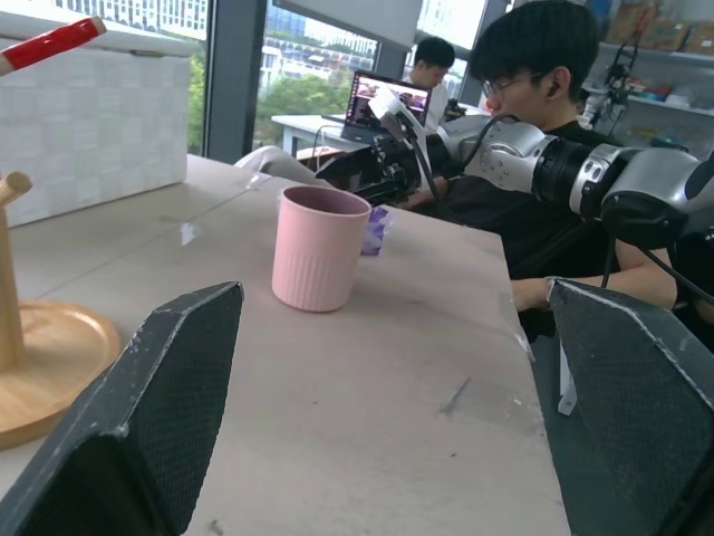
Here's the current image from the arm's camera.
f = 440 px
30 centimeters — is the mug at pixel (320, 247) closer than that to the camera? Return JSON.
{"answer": false}
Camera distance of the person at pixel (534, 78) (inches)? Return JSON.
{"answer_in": 33.3}
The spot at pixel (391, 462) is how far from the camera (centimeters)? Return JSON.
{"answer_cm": 26.5}
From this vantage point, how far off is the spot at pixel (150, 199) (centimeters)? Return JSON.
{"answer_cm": 57.1}
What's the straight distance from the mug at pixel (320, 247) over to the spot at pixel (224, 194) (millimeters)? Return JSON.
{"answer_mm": 322}
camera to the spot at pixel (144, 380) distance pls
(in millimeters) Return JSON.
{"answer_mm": 61}
